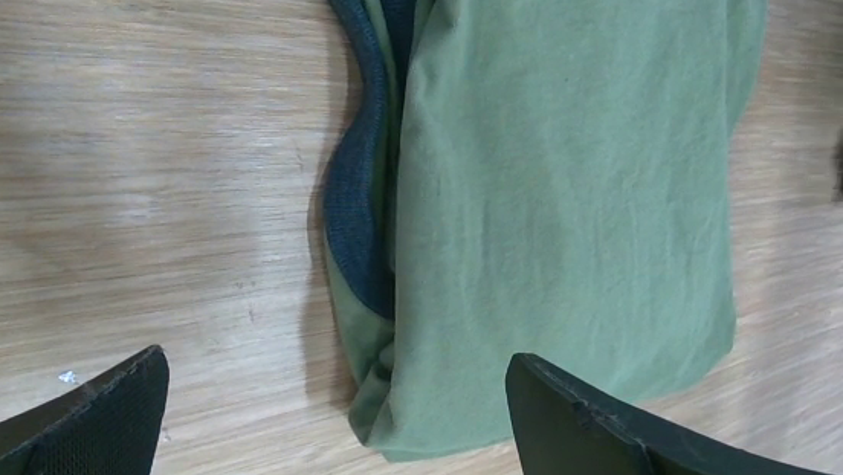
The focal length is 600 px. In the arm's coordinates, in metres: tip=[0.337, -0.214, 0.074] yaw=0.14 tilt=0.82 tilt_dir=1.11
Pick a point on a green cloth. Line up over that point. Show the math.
Green cloth: pixel (587, 54)
Where the gripper would land: (247, 309)
Gap right in the picture ≈ 0.114 m
Gap up in the picture ≈ 0.085 m
Picture right, in the arm's axes = (cos(yaw), sin(yaw)) = (cos(0.14), sin(0.14)) = (0.990, 0.140)
Picture up, in the arm's axes = (-sin(yaw), cos(yaw)) = (-0.140, 0.990)
Move = gap right × picture right + gap up × picture up = 0.114 × (0.990, 0.140) + 0.085 × (-0.140, 0.990) = (0.101, 0.100) m
New position = tip + move = (0.337, -0.214) + (0.101, 0.100) = (0.438, -0.114) m
Length of the move = √(0.101² + 0.100²) = 0.142 m
Lined up before the move (within 0.02 m)? 0.142 ≥ 0.02, so no
